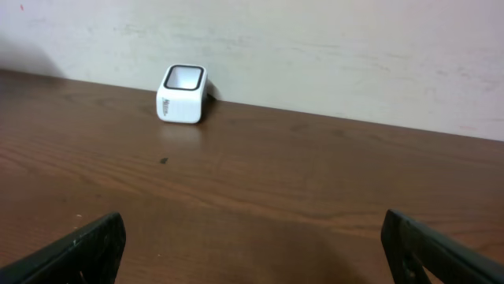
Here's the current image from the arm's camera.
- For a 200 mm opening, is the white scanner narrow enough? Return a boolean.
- true
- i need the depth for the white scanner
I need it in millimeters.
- 499 mm
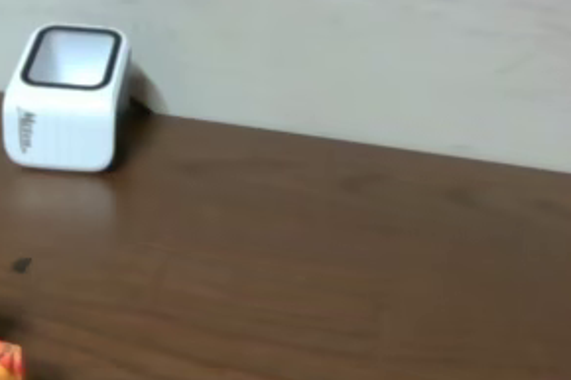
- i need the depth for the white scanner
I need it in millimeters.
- 484 mm
